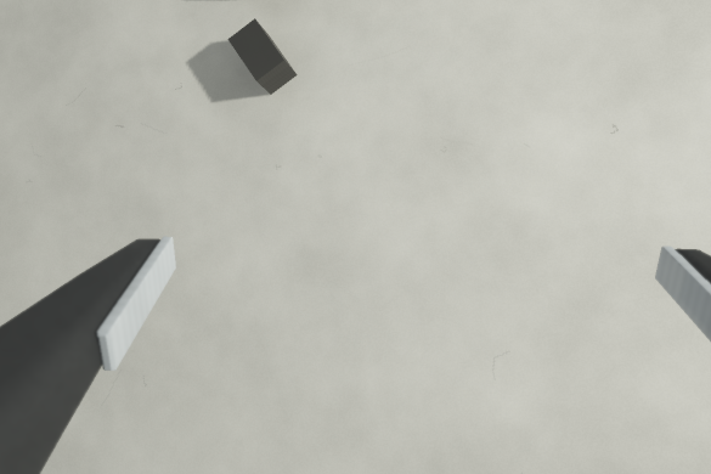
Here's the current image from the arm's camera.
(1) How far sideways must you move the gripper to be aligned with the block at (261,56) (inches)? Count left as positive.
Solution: +2.5
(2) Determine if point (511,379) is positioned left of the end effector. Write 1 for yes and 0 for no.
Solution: 0
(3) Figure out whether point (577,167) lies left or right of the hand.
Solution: right
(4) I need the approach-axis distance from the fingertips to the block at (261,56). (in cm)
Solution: 21.3
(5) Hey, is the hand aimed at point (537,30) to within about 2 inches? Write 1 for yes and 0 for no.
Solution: 0
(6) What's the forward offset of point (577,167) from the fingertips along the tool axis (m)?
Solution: 0.178
